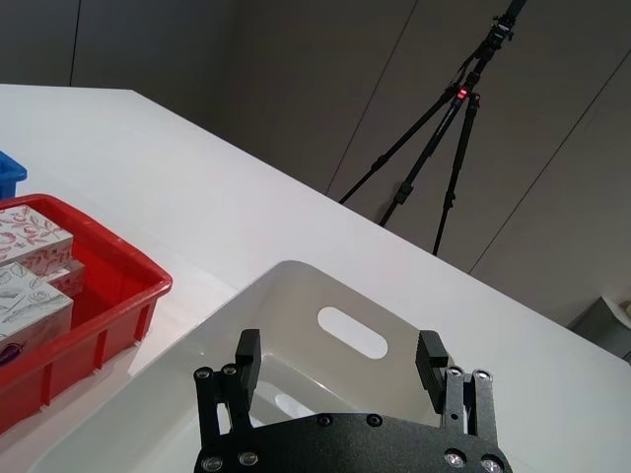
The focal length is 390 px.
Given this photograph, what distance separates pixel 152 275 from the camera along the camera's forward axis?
39.6cm
